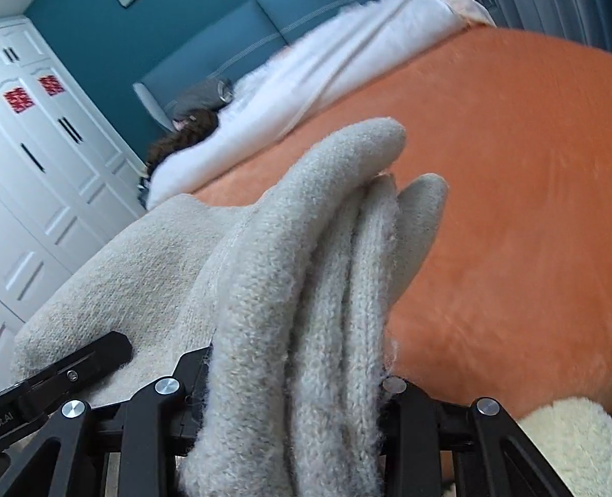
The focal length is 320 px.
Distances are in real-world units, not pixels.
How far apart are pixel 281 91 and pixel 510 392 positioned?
1.146 metres

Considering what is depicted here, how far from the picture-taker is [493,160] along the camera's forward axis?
1.489ft

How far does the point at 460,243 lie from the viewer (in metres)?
0.383

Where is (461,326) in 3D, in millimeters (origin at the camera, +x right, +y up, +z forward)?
(169, -84, 308)

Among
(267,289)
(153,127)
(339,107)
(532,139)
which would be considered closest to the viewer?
(267,289)

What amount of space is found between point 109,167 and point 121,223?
444 mm

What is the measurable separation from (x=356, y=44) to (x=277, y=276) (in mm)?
1297

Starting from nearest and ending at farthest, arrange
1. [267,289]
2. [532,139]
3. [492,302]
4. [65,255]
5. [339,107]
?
[267,289]
[492,302]
[532,139]
[339,107]
[65,255]

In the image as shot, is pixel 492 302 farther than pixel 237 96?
No

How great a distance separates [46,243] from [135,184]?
0.968 metres

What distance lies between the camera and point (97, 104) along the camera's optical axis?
1.848 m

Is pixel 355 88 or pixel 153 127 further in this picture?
pixel 153 127

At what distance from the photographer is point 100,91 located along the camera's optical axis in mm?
1791

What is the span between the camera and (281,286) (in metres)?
0.077

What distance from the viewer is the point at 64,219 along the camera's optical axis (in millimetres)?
1344

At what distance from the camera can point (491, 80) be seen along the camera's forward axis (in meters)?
0.645

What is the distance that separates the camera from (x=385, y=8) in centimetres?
111.9

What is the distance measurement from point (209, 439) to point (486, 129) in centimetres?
65.7

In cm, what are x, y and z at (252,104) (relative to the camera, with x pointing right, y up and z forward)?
(-19.9, 55.4, 112.5)

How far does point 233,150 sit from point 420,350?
100.2 cm

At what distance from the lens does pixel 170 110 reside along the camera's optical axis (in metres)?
1.797

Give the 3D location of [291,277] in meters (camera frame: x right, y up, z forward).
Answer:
(-0.003, -0.007, 0.079)

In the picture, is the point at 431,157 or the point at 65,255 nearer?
the point at 431,157
